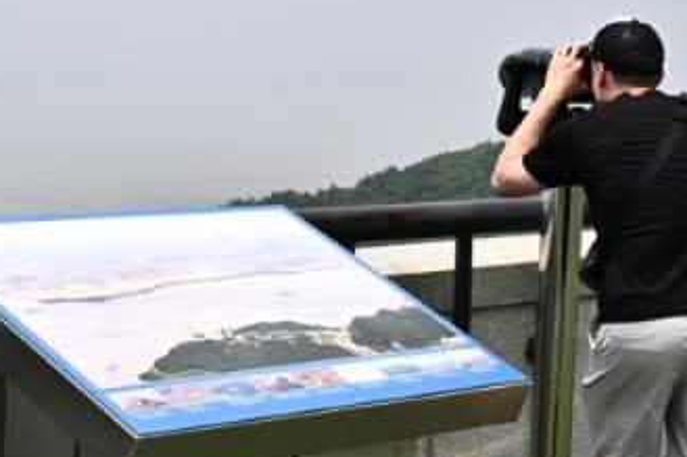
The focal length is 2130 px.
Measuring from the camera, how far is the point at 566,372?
6.52 m

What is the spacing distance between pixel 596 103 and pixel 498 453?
174 centimetres

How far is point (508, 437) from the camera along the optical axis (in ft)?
23.6

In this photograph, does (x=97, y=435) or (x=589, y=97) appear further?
(x=589, y=97)

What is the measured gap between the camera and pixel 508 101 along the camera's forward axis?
6387mm

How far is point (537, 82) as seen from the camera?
6334mm

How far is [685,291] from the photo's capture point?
5603 millimetres

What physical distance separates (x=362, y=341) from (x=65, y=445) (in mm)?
793

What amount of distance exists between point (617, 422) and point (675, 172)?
71 cm

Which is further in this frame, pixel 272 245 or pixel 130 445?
pixel 272 245

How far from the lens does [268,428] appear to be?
4736 mm

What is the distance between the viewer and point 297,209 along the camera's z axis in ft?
19.7

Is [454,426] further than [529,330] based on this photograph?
No

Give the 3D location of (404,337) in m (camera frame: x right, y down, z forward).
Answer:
(0.15, 0.27, 5.35)

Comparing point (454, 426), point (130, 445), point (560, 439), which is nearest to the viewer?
point (130, 445)

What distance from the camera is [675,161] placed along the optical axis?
5592mm

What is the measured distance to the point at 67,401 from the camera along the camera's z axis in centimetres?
456

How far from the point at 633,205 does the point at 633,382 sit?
1.58 ft

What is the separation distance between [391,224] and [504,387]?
46.0 inches

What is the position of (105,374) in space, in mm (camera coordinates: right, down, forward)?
(-515, 317, 4601)

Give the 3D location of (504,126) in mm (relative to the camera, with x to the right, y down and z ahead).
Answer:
(475, -304, 6383)

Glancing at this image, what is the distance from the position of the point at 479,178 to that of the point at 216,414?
4.32 metres

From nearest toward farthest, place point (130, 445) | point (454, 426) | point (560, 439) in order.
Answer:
point (130, 445), point (454, 426), point (560, 439)
